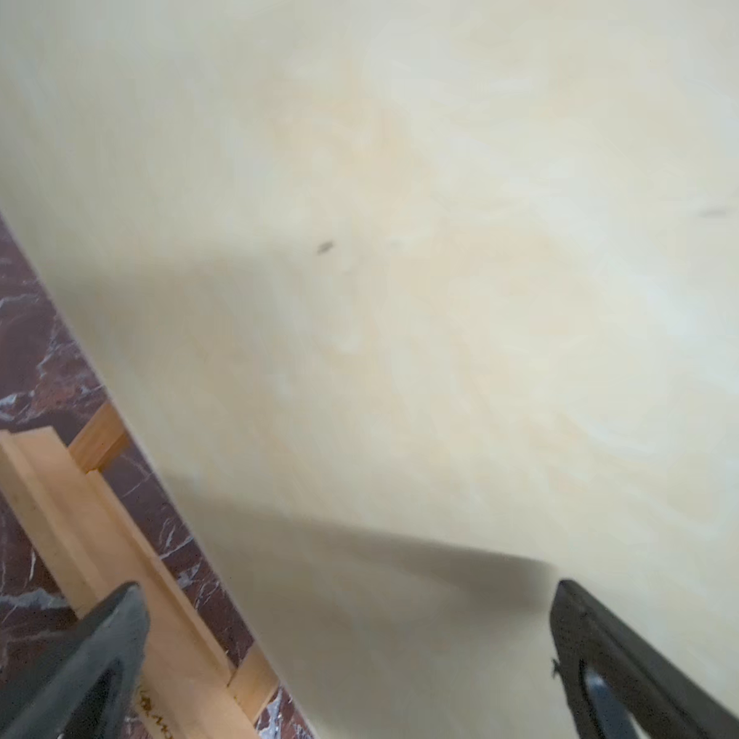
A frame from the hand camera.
Where is the wooden slat at pixel (x=255, y=681) relative to my fingertips, in my own frame? Answer in a sentence.
Answer: I'd say 4.2 centimeters left, 11.3 centimeters down and 4.4 centimeters forward.
What's the lateral misalignment of the pale wooden easel at pixel (x=201, y=699) relative to the jaws? Tell me briefly.
Answer: 6.4 centimeters left, more or less.
vertical offset of the pale wooden easel at pixel (x=201, y=699) from the tool axis in the tool frame? Tell me briefly.
Answer: 11.4 centimeters down.
